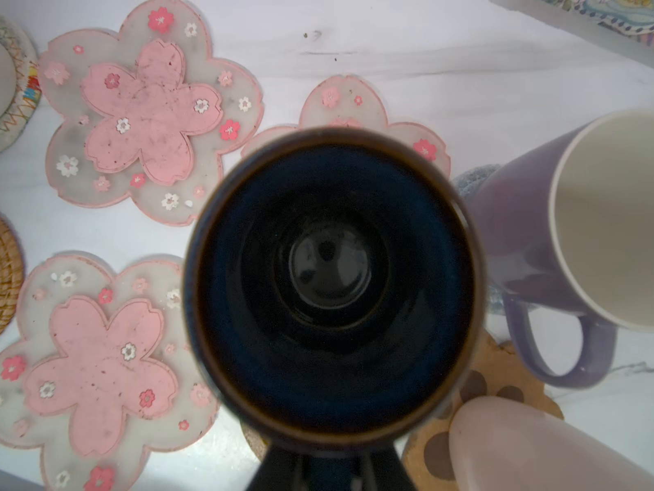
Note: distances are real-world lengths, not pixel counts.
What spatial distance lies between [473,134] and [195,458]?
0.294 meters

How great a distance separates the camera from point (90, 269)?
0.191m

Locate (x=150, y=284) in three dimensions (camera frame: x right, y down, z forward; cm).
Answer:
(-12.3, 2.5, 19.3)

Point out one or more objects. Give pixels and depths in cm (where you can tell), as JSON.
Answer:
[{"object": "pink flower coaster", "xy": [373, 115], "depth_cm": 20.0}, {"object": "lavender cup", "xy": [607, 237]}, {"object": "small navy cup", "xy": [331, 281]}]

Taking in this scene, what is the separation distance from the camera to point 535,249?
12.2cm

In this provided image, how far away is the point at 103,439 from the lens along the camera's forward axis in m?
0.189

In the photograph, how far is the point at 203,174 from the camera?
19.5cm

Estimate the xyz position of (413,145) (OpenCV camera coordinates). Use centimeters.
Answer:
(6.4, -7.0, 20.1)

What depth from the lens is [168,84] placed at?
19.5 cm

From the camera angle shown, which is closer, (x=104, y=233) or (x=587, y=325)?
(x=587, y=325)

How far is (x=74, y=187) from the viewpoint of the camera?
191 millimetres

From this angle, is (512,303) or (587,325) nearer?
(587,325)

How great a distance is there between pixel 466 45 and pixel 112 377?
0.344 meters

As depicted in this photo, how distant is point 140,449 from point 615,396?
13.41 inches

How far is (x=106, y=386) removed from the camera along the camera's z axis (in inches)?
7.47

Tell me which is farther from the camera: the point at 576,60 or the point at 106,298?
the point at 576,60

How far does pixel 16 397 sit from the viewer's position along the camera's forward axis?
0.187 metres

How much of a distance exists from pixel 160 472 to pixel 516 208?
0.871 feet
